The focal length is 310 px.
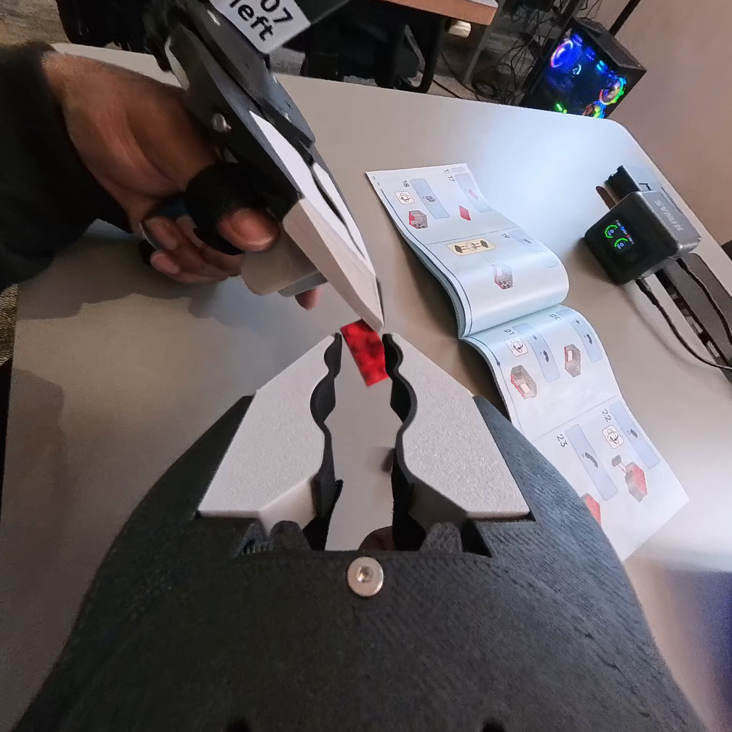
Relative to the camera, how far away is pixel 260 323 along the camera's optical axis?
0.215 meters

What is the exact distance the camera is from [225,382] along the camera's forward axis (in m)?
0.194

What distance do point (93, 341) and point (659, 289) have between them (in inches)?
21.11

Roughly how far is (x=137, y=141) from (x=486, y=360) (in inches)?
9.35

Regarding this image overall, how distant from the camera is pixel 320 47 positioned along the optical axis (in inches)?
30.62

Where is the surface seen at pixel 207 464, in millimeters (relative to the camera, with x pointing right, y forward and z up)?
(-38, 73, -23)

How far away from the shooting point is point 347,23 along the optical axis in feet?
2.467

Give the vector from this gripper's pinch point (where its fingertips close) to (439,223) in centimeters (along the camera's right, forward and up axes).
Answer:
(7.1, 14.1, 12.2)

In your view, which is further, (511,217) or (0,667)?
(511,217)

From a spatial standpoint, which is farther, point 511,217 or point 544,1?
point 544,1

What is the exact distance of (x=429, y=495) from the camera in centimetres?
6.8

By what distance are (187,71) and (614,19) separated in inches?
130.60

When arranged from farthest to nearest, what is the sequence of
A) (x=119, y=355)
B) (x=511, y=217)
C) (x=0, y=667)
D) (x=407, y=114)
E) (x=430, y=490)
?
(x=407, y=114) → (x=511, y=217) → (x=119, y=355) → (x=0, y=667) → (x=430, y=490)

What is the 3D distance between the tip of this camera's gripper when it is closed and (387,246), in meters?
0.153

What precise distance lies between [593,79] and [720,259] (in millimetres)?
2115

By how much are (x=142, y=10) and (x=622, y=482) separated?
53.73 inches

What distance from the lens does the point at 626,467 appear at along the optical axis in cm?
24.5

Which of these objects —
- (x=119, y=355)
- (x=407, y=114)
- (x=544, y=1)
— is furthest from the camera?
(x=544, y=1)

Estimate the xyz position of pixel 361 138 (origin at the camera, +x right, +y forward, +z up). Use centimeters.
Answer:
(-0.5, 32.2, 23.8)

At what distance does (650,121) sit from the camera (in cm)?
201.3

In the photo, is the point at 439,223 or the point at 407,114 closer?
the point at 439,223

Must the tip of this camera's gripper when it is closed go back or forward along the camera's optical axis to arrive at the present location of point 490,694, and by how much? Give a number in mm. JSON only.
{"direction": "back", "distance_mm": 113}

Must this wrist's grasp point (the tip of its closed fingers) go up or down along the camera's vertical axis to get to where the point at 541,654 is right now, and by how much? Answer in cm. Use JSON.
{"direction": "down", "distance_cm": 5.5}

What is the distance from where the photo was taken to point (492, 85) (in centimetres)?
218.1

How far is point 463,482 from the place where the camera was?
7.1 centimetres

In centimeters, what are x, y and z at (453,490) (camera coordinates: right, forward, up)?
(2.0, 6.9, -2.8)
